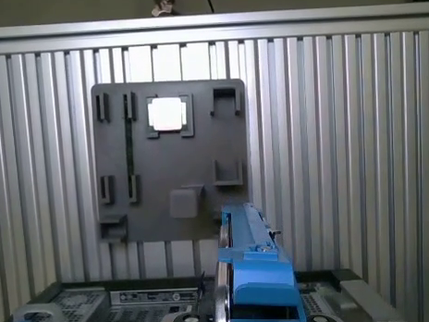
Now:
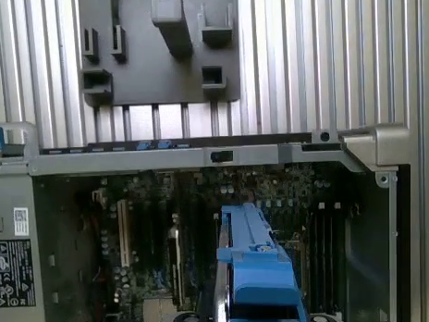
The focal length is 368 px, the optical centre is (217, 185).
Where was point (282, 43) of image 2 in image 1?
[289, 183]
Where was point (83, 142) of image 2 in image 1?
[99, 277]
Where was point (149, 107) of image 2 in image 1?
[162, 243]
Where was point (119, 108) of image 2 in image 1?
[134, 244]
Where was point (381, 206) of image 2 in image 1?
out of view
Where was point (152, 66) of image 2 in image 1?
[164, 207]
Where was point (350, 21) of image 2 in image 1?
[354, 162]
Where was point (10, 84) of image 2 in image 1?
[30, 223]
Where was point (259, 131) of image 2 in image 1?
hidden
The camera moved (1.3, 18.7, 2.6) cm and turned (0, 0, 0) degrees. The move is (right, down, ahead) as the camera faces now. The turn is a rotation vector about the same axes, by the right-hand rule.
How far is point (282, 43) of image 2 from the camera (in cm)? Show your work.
In image 1: (289, 183)
Lens distortion: small
Corrected for the turn = (289, 183) rotated by (0, 0, 0) degrees = (289, 183)
Parallax in y = 183 - 43 = 140 px
Pixels from centre = 183 - 185 = -2 px
Depth = (focal length * move down - pixels from centre * move ahead) / parallax = (368 * 18.7 - (-2) * 2.6) / 140 = (6881.6 - (-5.2)) / 140 = 6886.8 / 140 = 49.2 cm
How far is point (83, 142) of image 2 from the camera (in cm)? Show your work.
In image 1: (99, 277)
Lens distortion: small
Corrected for the turn = (99, 277) rotated by (0, 0, 0) degrees = (99, 277)
Parallax in y = 277 - 142 = 135 px
Pixels from centre = 277 - 185 = 92 px
Depth = (focal length * move down - pixels from centre * move ahead) / parallax = (368 * 18.7 - 92 * 2.6) / 135 = (6881.6 - 239.2) / 135 = 6642.4 / 135 = 49.2 cm
